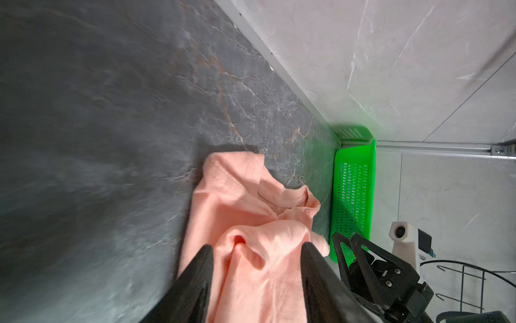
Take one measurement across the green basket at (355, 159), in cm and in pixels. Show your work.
True size ~ 9.9 cm
Edge pixels: (332, 199), (372, 201)
Apparent size = sqrt((372 - 332)**2 + (201 - 199)**2) = 40 px
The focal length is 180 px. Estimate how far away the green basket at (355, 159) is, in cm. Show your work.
Depth = focal length * true size / apparent size = 180 * 9.9 / 40 = 44.5 cm
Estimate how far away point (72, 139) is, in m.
0.076
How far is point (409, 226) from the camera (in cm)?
28.1
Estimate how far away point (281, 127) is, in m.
0.236
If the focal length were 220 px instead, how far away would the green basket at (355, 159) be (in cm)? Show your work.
Depth = focal length * true size / apparent size = 220 * 9.9 / 40 = 54.5 cm
